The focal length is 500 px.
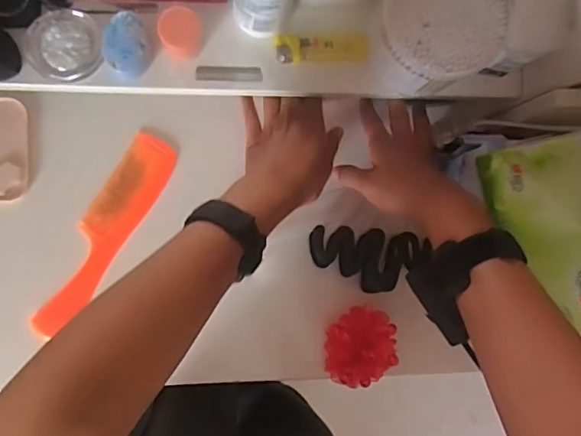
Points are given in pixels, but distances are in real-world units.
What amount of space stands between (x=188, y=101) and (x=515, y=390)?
15.01 inches

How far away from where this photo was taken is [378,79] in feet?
1.520

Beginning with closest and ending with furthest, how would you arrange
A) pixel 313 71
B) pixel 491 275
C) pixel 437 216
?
pixel 491 275 → pixel 437 216 → pixel 313 71

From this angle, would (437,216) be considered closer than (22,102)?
Yes

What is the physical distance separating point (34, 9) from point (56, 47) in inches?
1.53

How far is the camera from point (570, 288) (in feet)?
1.233

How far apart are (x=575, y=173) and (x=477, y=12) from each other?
0.148 metres

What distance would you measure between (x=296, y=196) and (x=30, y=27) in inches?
10.32

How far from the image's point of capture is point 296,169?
1.400 feet

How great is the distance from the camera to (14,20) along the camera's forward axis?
41.1 centimetres

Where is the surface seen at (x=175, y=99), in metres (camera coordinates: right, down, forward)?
(-0.116, -0.119, 0.503)

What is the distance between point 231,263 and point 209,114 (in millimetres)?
205

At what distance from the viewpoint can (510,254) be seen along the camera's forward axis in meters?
0.343

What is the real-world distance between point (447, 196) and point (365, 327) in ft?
0.575

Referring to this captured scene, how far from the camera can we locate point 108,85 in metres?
0.445

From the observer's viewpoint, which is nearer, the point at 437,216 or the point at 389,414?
the point at 437,216

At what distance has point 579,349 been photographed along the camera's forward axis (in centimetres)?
29.9

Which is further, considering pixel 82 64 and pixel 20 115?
pixel 20 115

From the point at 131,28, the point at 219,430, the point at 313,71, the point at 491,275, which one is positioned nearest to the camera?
the point at 491,275

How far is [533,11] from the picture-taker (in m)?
0.401

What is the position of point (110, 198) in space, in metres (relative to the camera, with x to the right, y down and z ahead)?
(-0.178, -0.019, 0.496)

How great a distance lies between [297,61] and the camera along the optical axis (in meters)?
0.448

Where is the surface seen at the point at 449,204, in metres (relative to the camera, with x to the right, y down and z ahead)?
(0.115, -0.010, 0.362)
